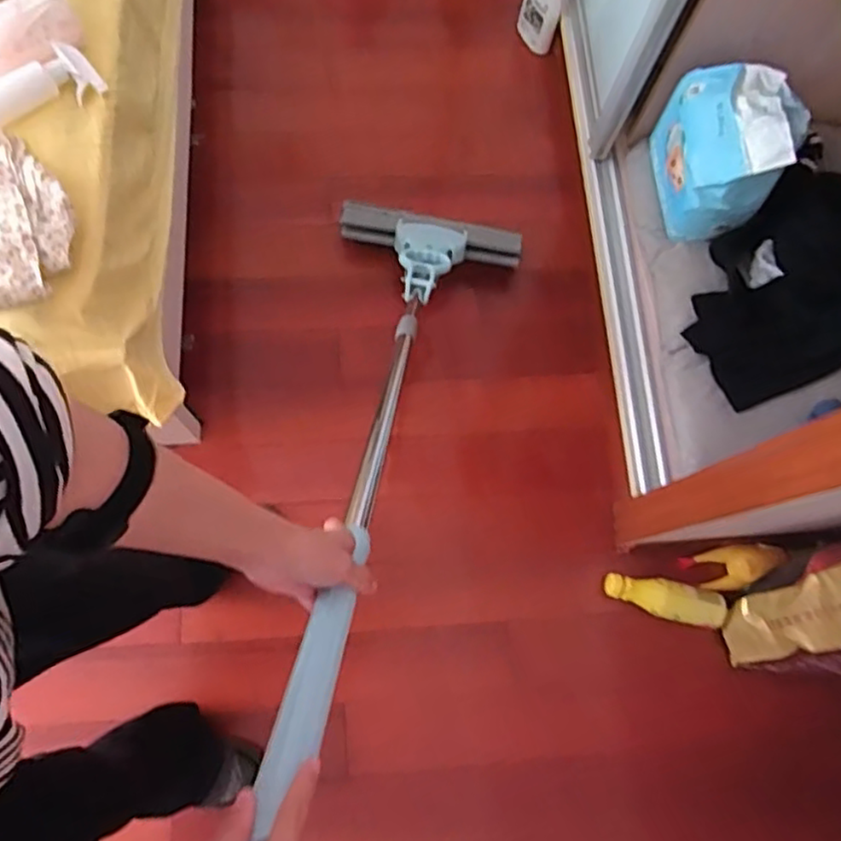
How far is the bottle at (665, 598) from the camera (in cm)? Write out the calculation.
Opposite edges: (602, 582), (727, 615)
Actual span ≈ 24.2 cm
Span in the image = √((727 - 602)² + (615 - 582)²) = 129 px
Focal length ≈ 660 px
Depth = focal length × actual span / span in the image = 660 × 24.2 / 129 = 123.8 cm
